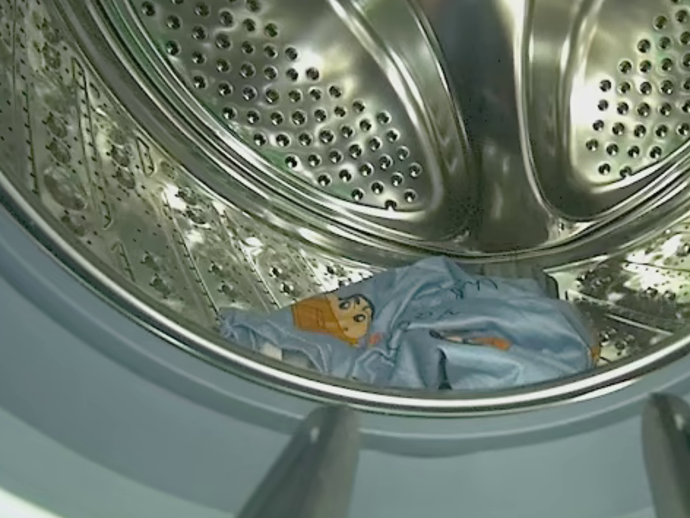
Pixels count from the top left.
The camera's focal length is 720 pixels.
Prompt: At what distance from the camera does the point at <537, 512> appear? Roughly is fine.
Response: About 0.21 metres.

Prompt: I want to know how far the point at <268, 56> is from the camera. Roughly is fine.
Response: About 0.46 metres.

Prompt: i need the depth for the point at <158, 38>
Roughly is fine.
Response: About 0.47 metres.

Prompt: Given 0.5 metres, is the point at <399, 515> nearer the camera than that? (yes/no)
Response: Yes.

